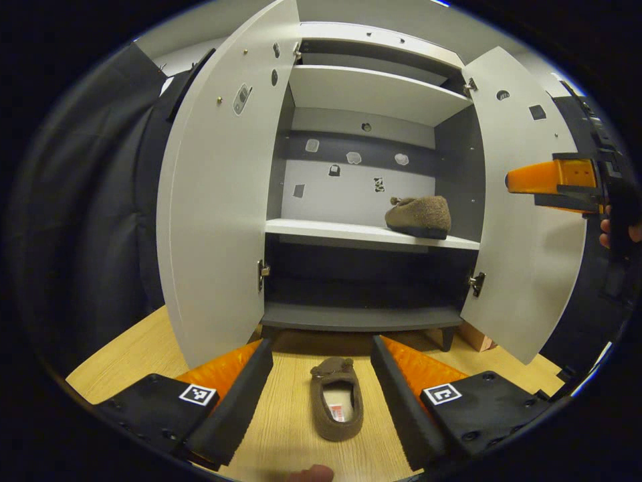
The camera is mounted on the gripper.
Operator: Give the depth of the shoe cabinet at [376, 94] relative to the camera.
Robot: 464 millimetres
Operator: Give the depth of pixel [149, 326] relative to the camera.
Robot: 429 millimetres
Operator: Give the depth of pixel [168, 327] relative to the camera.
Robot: 457 millimetres
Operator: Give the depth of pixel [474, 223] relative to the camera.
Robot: 439 millimetres
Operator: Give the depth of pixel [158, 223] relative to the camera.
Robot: 122 millimetres
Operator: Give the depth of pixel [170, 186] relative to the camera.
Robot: 117 millimetres
